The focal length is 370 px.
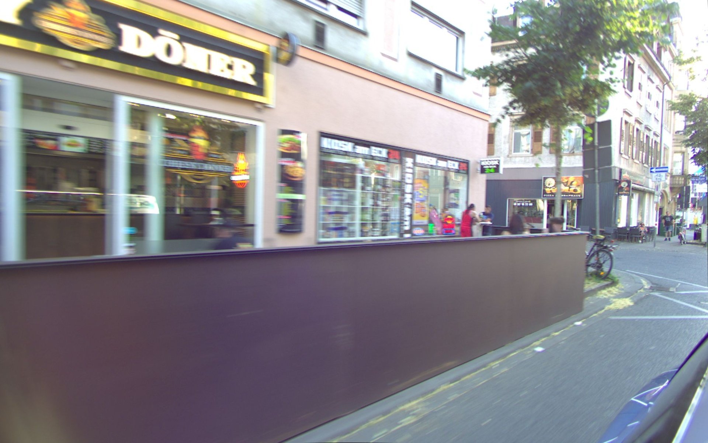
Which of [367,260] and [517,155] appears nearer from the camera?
[367,260]

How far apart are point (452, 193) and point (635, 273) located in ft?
17.2

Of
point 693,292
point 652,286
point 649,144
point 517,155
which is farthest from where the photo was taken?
point 649,144

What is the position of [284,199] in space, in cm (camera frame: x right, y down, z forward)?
(-127, -33, 717)

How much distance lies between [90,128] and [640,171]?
2901cm

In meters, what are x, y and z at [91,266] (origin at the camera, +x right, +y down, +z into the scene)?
(-4.51, 0.83, 6.41)

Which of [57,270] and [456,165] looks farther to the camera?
[456,165]

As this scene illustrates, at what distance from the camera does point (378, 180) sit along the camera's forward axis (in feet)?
29.5

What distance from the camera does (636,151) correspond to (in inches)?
931

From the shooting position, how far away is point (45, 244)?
6.84 metres

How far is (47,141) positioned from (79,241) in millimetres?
2016

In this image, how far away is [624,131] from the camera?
21781mm

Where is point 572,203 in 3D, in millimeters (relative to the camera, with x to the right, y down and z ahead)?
(14009, -819, 22993)

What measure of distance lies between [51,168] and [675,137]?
4369 cm

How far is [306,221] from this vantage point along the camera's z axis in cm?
760

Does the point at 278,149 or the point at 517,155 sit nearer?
the point at 278,149

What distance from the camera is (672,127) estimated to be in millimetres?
30976

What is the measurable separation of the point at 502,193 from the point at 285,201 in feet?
68.7

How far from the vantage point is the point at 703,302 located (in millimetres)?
6689

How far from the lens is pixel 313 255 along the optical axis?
7.75 metres

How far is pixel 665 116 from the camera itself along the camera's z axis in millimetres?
28948

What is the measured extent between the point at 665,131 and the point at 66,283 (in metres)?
37.7

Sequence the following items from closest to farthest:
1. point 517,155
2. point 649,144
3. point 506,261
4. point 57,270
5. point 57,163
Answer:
point 506,261 → point 57,270 → point 57,163 → point 517,155 → point 649,144
